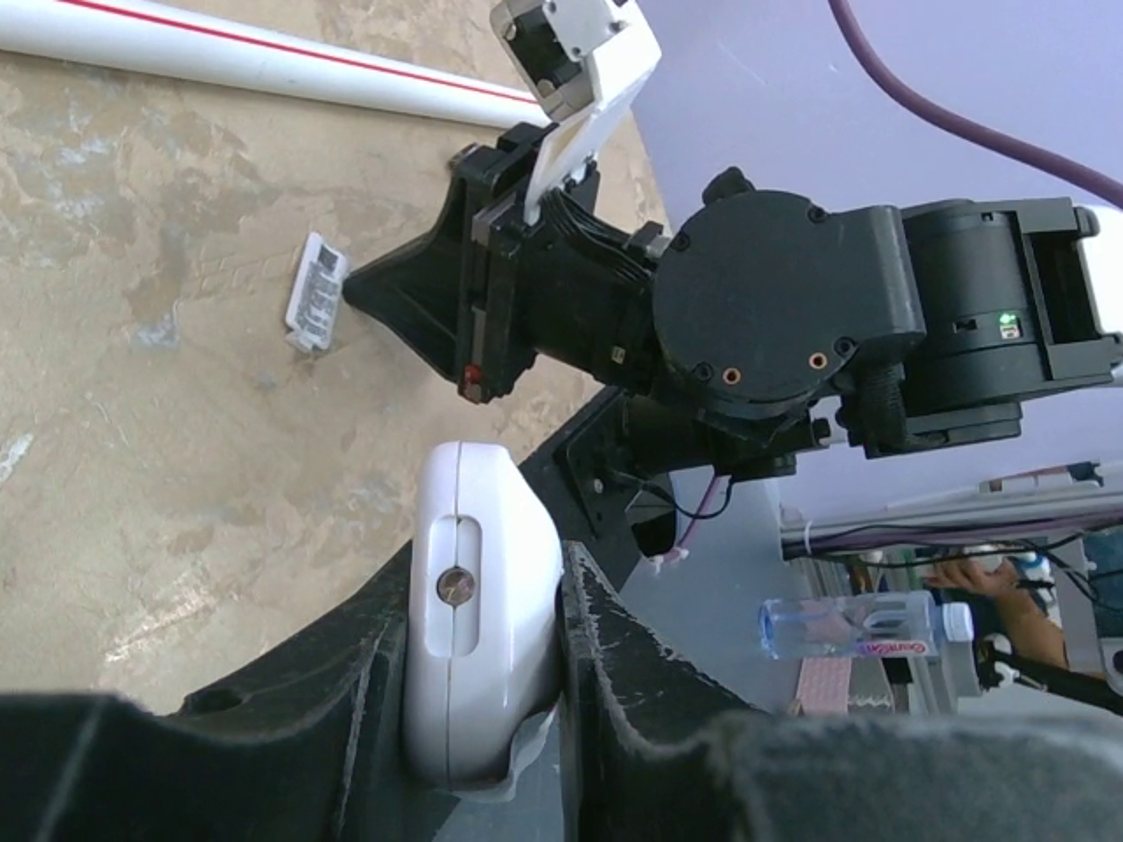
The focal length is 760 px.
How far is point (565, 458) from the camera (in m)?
0.489
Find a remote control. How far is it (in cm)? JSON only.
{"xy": [476, 693], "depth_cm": 10.0}
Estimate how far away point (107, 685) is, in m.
0.242
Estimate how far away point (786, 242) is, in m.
0.195
